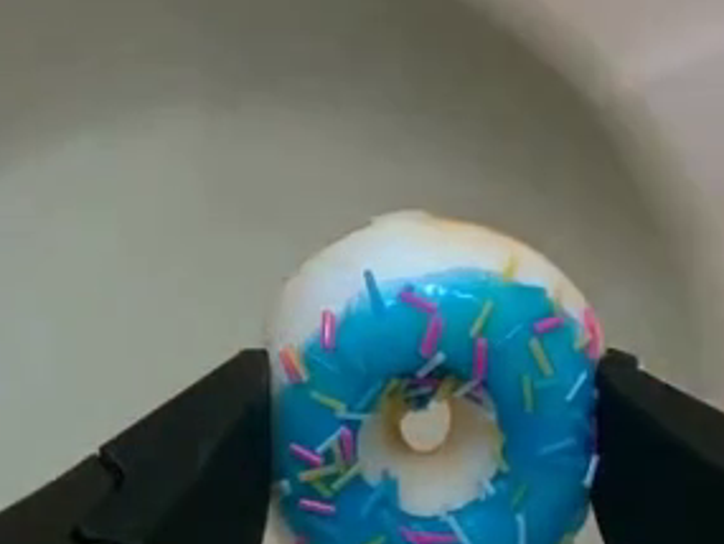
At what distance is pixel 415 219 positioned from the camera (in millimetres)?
99

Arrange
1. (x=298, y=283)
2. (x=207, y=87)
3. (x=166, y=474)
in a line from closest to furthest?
1. (x=166, y=474)
2. (x=298, y=283)
3. (x=207, y=87)

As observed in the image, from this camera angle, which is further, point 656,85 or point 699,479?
point 656,85

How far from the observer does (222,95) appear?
158mm

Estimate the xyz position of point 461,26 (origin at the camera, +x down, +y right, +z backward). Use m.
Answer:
(-0.048, 0.019, -0.159)

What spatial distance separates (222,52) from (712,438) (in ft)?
0.372

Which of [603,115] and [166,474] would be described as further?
[603,115]

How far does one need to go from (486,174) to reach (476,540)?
86 millimetres

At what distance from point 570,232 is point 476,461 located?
0.083 meters

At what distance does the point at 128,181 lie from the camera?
0.534ft

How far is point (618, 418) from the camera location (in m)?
0.092

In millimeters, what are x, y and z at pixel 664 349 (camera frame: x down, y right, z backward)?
(16, 64, -174)

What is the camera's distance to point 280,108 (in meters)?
0.159

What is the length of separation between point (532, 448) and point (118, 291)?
103 mm

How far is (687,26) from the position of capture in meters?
0.165

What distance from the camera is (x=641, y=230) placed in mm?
172

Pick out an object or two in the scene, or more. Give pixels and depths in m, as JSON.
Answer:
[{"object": "blue sprinkled donut", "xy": [428, 443], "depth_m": 0.097}]

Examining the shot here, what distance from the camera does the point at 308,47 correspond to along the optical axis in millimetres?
156
